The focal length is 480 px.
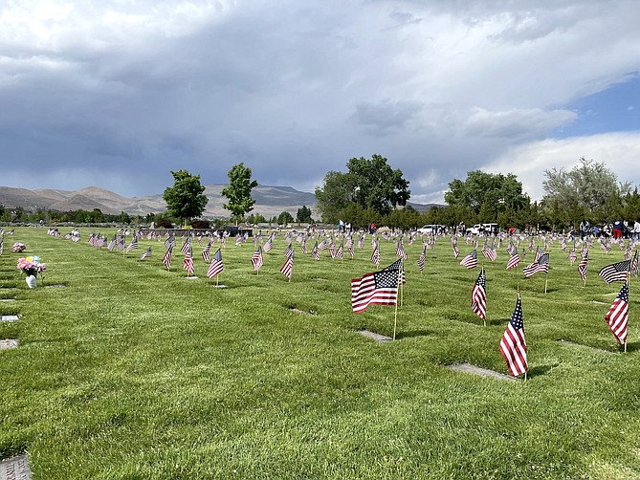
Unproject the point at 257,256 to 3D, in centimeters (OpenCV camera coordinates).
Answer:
(-218, 59, 1686)

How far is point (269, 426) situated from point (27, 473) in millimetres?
1973

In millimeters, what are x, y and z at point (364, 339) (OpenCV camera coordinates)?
(718, 1634, 7843)

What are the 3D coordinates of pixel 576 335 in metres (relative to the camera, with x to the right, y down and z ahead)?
(4.46, 1.66, 8.35)

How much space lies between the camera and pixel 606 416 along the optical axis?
16.1 feet

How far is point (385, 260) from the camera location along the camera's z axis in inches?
952

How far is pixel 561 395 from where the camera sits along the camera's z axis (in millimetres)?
5489

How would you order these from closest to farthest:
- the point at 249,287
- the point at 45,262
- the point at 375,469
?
1. the point at 375,469
2. the point at 249,287
3. the point at 45,262

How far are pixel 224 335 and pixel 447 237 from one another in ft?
172

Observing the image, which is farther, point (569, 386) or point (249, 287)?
point (249, 287)

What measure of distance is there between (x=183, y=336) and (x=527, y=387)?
16.9 ft

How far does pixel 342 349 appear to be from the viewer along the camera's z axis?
7.17 m

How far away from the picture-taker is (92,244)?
31.8 m

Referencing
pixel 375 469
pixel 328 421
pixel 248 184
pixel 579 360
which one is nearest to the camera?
pixel 375 469

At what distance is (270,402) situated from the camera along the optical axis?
5.11 metres

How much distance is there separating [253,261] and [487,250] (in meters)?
11.5

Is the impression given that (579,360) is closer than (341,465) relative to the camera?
No

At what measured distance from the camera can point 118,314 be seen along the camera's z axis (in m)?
9.56

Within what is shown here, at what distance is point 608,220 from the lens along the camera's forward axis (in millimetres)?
56500

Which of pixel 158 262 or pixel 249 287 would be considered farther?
pixel 158 262

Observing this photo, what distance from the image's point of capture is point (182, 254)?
83.2 feet

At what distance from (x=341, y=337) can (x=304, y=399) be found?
2796 mm

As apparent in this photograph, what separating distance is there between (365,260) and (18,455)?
20.7 meters
